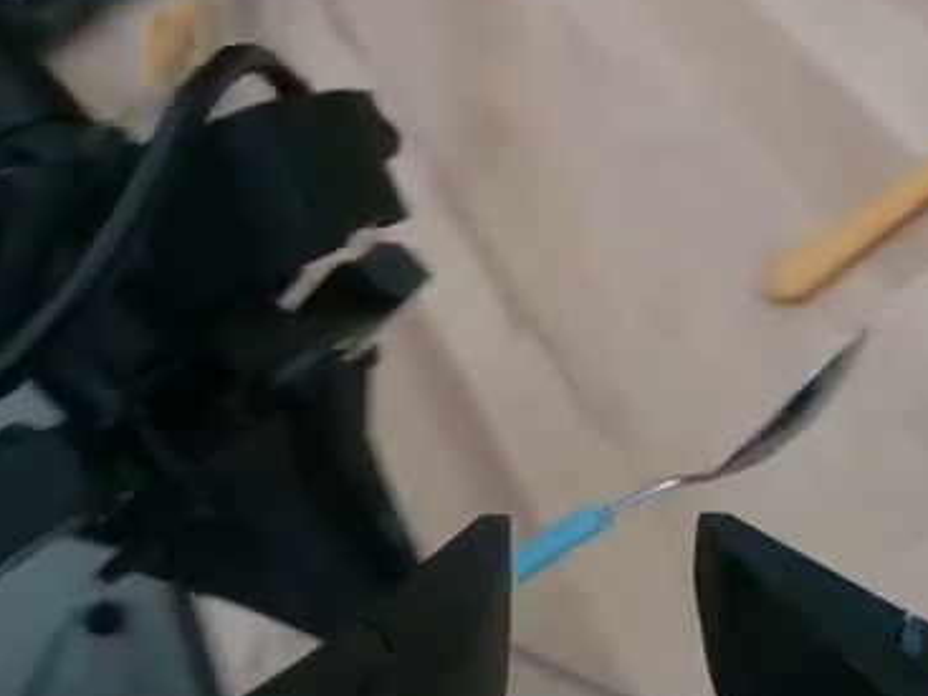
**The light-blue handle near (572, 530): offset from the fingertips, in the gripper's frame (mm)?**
12 mm to the right; 130 mm down; 237 mm forward

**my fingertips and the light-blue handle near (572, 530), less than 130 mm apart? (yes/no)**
no

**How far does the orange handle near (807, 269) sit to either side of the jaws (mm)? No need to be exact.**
117 mm to the right

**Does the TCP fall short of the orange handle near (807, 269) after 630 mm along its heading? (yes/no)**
no

